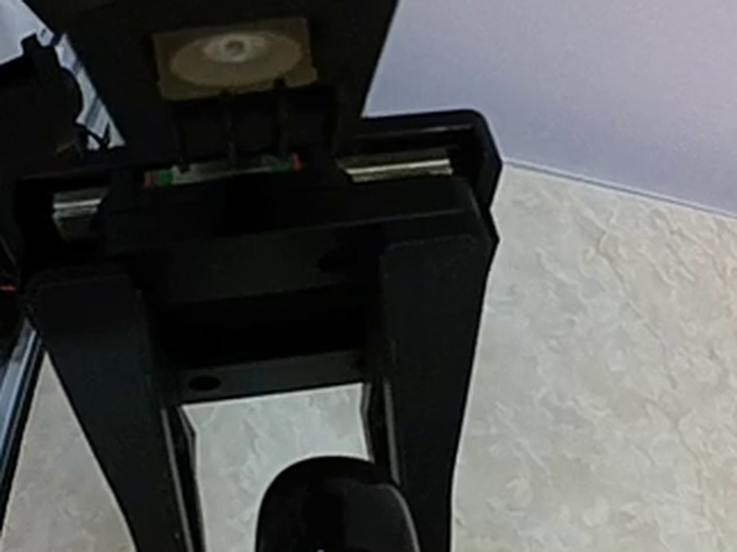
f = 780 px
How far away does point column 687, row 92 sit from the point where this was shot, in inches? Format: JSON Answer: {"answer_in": 26.2}
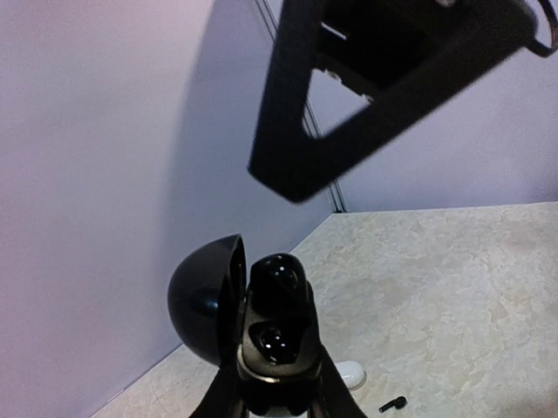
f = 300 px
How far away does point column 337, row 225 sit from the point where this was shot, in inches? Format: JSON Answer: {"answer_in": 31.5}
